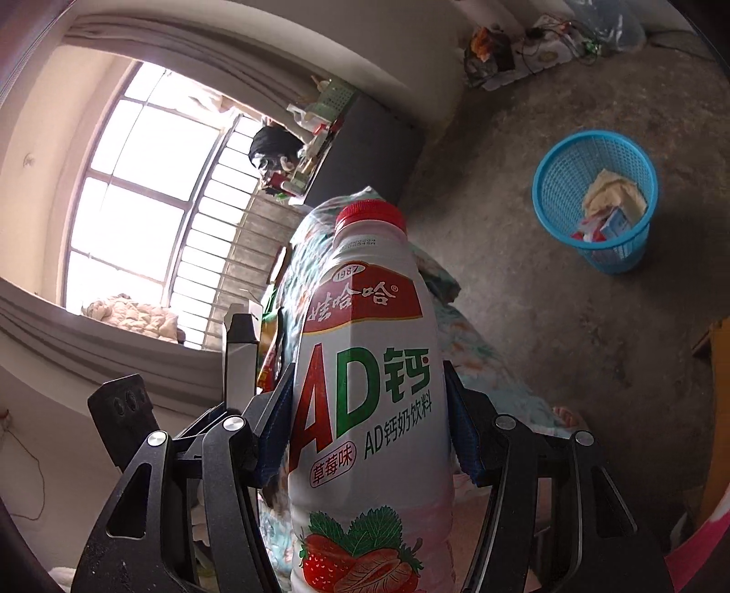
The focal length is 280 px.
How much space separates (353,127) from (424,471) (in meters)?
1.254

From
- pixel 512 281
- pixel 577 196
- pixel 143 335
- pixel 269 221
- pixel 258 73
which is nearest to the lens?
pixel 577 196

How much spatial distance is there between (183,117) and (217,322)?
2002mm

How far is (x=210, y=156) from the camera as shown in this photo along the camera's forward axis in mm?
1888

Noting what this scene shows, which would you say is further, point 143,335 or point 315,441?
point 143,335

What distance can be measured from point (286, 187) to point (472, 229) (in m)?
0.786

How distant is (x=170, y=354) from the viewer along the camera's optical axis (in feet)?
4.306

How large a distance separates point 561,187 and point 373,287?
585 mm

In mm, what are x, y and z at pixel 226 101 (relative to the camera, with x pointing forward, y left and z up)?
(1510, 1120, 1514)

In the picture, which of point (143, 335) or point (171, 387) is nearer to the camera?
point (143, 335)

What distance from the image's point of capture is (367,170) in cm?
113.4

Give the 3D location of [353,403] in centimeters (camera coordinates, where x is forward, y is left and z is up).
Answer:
(8.1, 0.6, -3.1)

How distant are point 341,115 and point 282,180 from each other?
0.423 metres

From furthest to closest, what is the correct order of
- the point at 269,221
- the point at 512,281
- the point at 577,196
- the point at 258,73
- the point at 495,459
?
1. the point at 269,221
2. the point at 258,73
3. the point at 512,281
4. the point at 577,196
5. the point at 495,459

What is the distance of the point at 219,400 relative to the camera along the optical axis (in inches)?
58.60

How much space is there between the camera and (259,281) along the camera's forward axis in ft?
8.058

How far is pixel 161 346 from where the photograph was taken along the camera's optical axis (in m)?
1.245

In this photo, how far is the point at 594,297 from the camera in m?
0.475

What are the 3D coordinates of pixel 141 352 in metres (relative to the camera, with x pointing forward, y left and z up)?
(1.199, 1.360, -0.309)

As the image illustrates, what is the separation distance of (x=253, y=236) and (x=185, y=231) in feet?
2.062

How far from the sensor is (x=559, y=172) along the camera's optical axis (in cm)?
44.2

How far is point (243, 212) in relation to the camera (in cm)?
215.3

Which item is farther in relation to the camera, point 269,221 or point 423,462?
point 269,221
